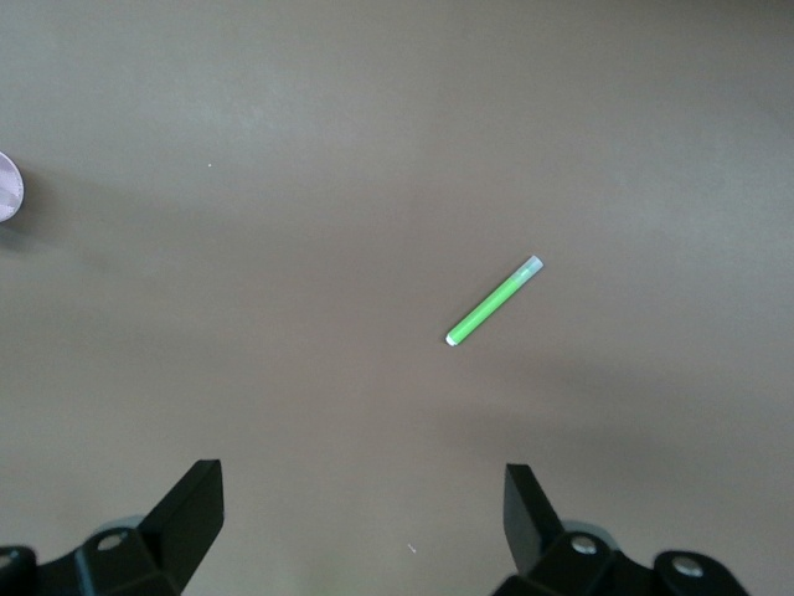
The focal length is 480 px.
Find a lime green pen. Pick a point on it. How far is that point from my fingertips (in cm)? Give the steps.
Where the fingertips would meet: pixel (368, 474), depth ≈ 16.4 cm
Lime green pen: pixel (534, 266), depth ≈ 51.4 cm
Ahead = object depth - fingertip depth = 51.4 - 16.4 = 35.0 cm
Right of the fingertips ≈ 15.4 cm
Down from the fingertips ≈ -9.6 cm
Total distance = √(ahead² + right² + down²) = √(35.0² + 15.4² + (-9.6)²) = 39.4 cm
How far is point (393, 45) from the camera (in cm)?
49.0
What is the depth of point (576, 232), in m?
0.513
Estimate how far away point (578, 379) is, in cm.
54.0
